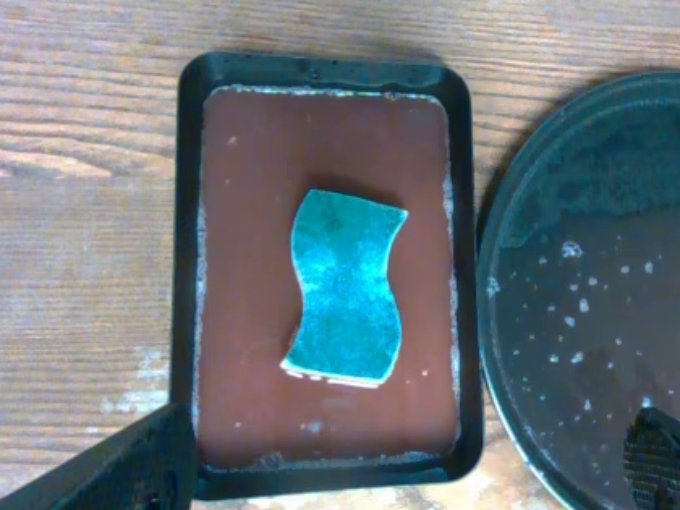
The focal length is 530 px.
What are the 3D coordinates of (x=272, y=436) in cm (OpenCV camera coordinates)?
(-4.2, 11.6, 34.7)

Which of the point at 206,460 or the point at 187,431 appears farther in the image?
the point at 206,460

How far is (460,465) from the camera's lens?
341 millimetres

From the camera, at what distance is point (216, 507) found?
0.344 meters

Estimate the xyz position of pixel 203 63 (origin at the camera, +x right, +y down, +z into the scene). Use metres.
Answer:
(-0.088, -0.125, 0.357)

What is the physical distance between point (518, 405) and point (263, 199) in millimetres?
226

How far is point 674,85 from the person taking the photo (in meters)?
0.378

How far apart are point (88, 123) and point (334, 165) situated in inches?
6.43

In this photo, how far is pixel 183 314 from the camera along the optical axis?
0.349 metres

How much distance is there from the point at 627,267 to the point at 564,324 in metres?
0.068

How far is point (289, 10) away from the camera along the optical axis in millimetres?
387

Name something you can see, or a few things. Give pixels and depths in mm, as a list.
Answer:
- teal sponge [347, 285]: 340 mm

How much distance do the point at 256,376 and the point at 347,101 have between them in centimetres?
19.8

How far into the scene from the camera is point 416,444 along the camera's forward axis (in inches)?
13.79

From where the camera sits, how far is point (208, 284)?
1.169 feet

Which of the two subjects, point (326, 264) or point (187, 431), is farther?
point (326, 264)

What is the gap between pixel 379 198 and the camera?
0.369 meters

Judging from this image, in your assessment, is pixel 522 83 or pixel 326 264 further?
pixel 522 83
